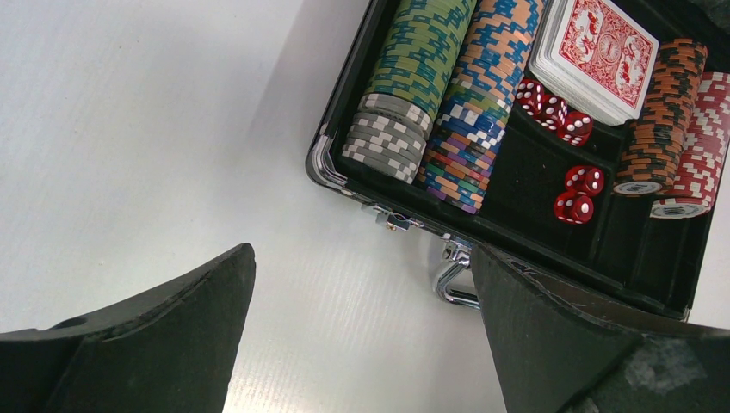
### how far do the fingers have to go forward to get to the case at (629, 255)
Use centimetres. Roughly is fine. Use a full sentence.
The axial distance from the jaws to the case at (629, 255) is 6 cm.

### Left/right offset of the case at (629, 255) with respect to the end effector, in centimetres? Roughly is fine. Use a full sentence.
I need to move sideways to line up with the case at (629, 255), and the move is 19 cm right.

